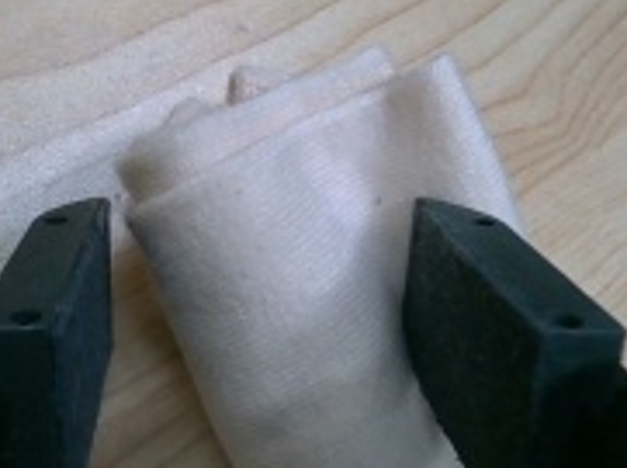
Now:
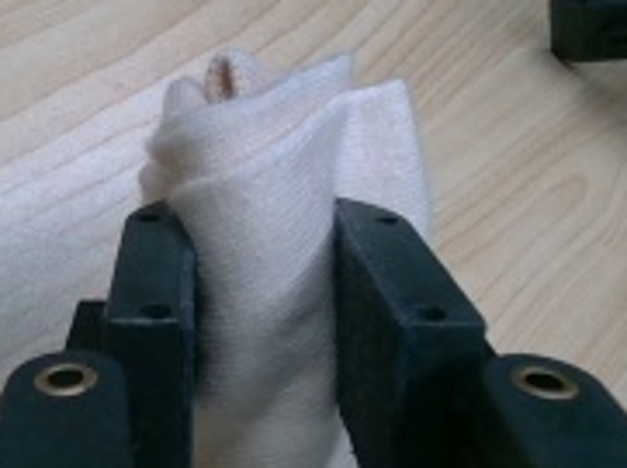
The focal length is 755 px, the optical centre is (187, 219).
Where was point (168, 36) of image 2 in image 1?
out of view
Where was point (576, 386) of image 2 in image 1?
on the gripper
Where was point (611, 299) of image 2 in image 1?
out of view
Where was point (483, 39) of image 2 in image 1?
out of view
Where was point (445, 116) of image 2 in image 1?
out of view
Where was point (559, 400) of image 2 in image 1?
on the gripper
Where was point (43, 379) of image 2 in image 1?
on the gripper
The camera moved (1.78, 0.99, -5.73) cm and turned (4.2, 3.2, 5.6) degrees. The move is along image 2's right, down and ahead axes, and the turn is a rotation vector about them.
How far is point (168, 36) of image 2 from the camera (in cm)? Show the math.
Same point in image 1: out of view, so can't triangulate
Depth by eye ~ 22.3 cm
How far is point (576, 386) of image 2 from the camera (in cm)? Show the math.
Same point in image 1: it moves with the camera, so can't triangulate
Depth by eye ~ 7.0 cm
